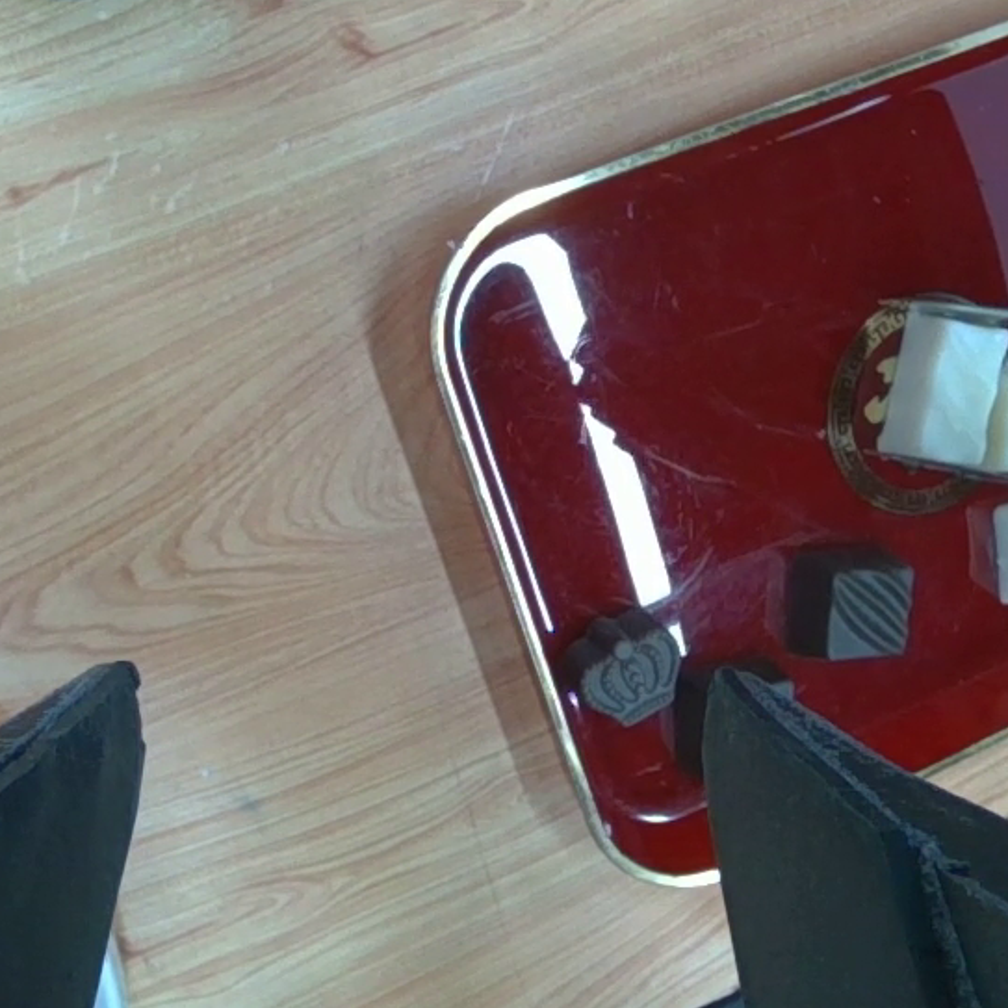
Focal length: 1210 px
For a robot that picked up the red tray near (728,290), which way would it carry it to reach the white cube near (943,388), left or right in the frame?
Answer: Right.
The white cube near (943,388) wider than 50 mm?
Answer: Nope.
